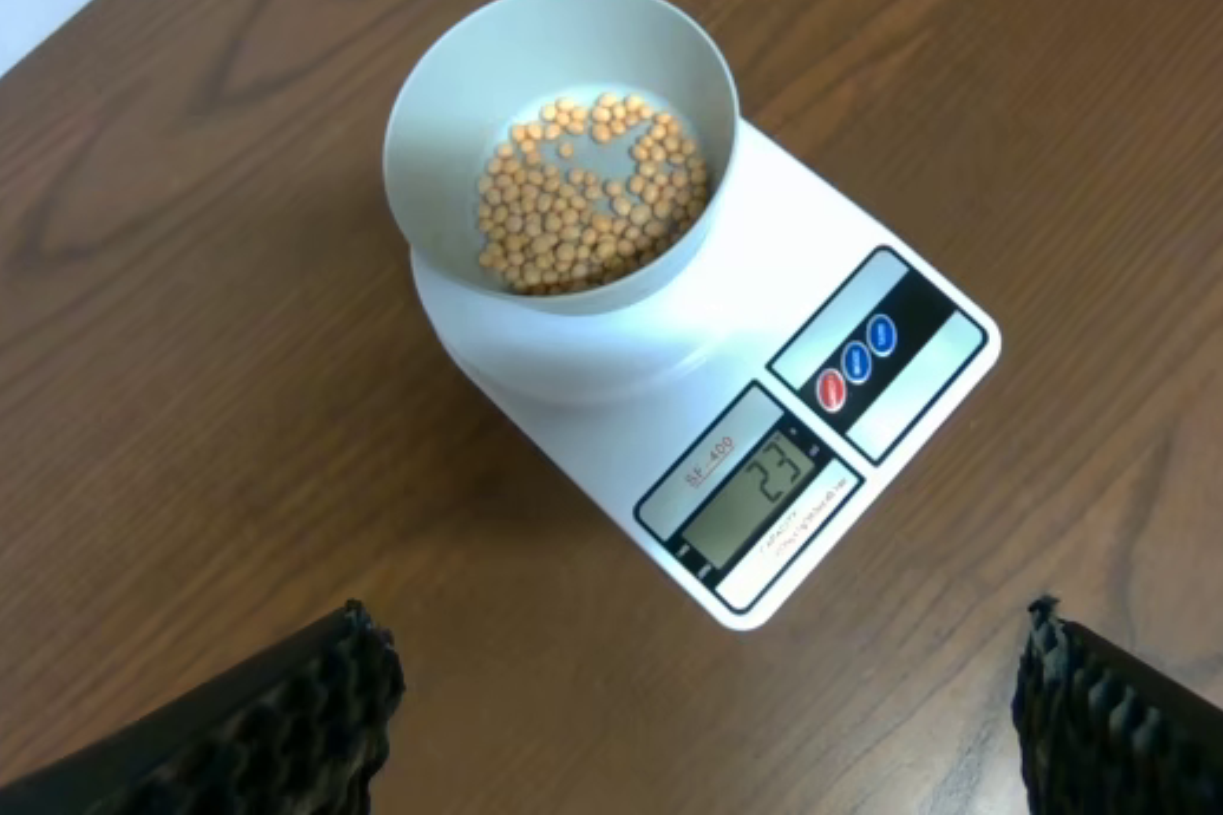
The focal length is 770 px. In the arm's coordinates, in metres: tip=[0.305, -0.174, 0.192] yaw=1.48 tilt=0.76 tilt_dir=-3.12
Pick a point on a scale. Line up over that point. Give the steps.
Scale: pixel (735, 402)
Spot straight below the gripper: (764, 636)
Gap right in the picture ≈ -0.010 m
Gap up in the picture ≈ 0.083 m
Picture right, in the arm's axes = (cos(yaw), sin(yaw)) = (cos(1.48), sin(1.48)) = (0.091, 0.996)
Picture up, in the arm's axes = (-sin(yaw), cos(yaw)) = (-0.996, 0.091)
Move = gap right × picture right + gap up × picture up = -0.010 × (0.091, 0.996) + 0.083 × (-0.996, 0.091) = (-0.084, -0.002) m
New position = tip + move = (0.305, -0.174) + (-0.084, -0.002) = (0.221, -0.176) m
Distance to move = √((-0.084)² + (-0.002)²) = 0.084 m
Lined up already (within 0.02 m)? 0.084 ≥ 0.02, so no
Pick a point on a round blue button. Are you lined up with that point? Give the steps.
Round blue button: pixel (855, 355)
Spot straight below the gripper: (764, 636)
Gap right in the picture ≈ 0.036 m
Gap up in the picture ≈ 0.102 m
Picture right, in the arm's axes = (cos(yaw), sin(yaw)) = (cos(1.48), sin(1.48)) = (0.091, 0.996)
Picture up, in the arm's axes = (-sin(yaw), cos(yaw)) = (-0.996, 0.091)
Move = gap right × picture right + gap up × picture up = 0.036 × (0.091, 0.996) + 0.102 × (-0.996, 0.091) = (-0.098, 0.045) m
New position = tip + move = (0.305, -0.174) + (-0.098, 0.045) = (0.207, -0.129) m
Distance to move = √((-0.098)² + 0.045²) = 0.108 m
Lined up (within 0.02 m)? 0.108 ≥ 0.02, so no
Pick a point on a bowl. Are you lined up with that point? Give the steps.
Bowl: pixel (572, 38)
Spot straight below the gripper: (764, 636)
Gap right in the picture ≈ -0.066 m
Gap up in the picture ≈ 0.208 m
Picture right, in the arm's axes = (cos(yaw), sin(yaw)) = (cos(1.48), sin(1.48)) = (0.091, 0.996)
Picture up, in the arm's axes = (-sin(yaw), cos(yaw)) = (-0.996, 0.091)
Move = gap right × picture right + gap up × picture up = -0.066 × (0.091, 0.996) + 0.208 × (-0.996, 0.091) = (-0.213, -0.047) m
New position = tip + move = (0.305, -0.174) + (-0.213, -0.047) = (0.092, -0.221) m
Distance to move = √((-0.213)² + (-0.047)²) = 0.218 m
Lined up (within 0.02 m)? 0.218 ≥ 0.02, so no
